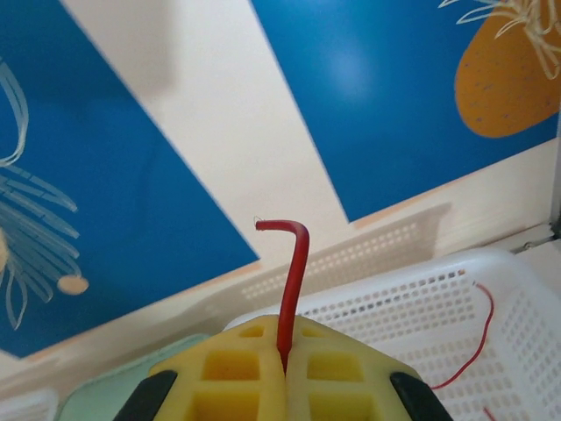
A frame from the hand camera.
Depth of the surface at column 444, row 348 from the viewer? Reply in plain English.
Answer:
The camera is separated from the surface at column 444, row 348 by 398mm.
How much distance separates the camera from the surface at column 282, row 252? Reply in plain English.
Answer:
From the viewpoint of this photo, the surface at column 282, row 252 is 448mm away.
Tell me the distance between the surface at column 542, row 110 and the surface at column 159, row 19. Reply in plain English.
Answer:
The distance from the surface at column 542, row 110 to the surface at column 159, row 19 is 387mm.
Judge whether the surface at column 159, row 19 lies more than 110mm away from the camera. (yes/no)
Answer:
yes
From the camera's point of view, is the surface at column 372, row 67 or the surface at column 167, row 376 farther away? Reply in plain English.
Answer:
Seen from the camera, of the surface at column 167, row 376 and the surface at column 372, row 67 the further one is the surface at column 372, row 67.
